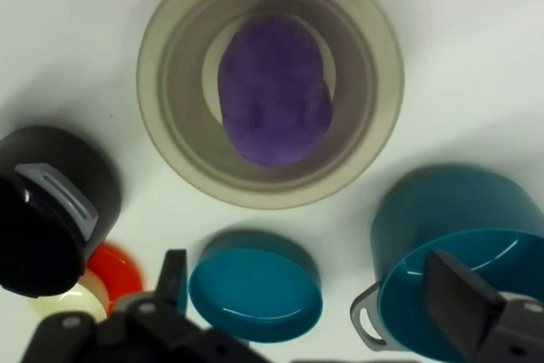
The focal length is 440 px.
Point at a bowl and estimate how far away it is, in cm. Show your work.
Pixel: (194, 24)
Opposite edges: (139, 102), (401, 102)
Apparent size = 401 - 139 = 262 px
True size ≈ 15.9 cm
Distance from the camera = focal length × true size / apparent size = 440 × 15.9 / 262 = 26.7 cm
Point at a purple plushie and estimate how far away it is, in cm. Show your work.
Pixel: (271, 85)
Opposite edges: (220, 99), (325, 83)
Apparent size = √((325 - 220)² + (99 - 83)²) = 106 px
True size ≈ 6.0 cm
Distance from the camera = focal length × true size / apparent size = 440 × 6.0 / 106 = 24.9 cm
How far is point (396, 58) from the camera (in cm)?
24.2
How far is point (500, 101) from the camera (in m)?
0.275
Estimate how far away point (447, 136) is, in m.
0.294
